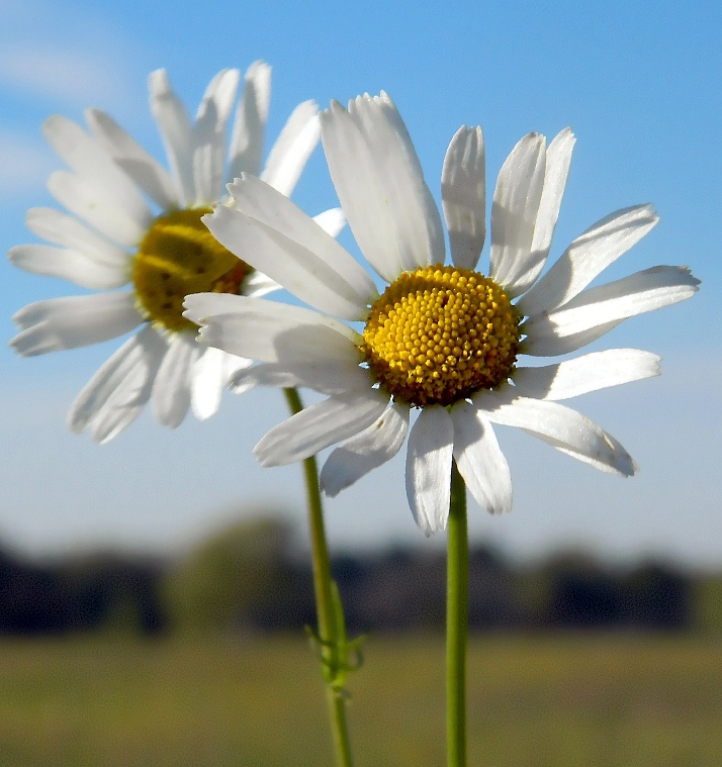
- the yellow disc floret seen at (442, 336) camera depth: 11 centimetres.
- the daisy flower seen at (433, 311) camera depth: 11 centimetres.
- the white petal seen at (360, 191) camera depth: 11 centimetres.
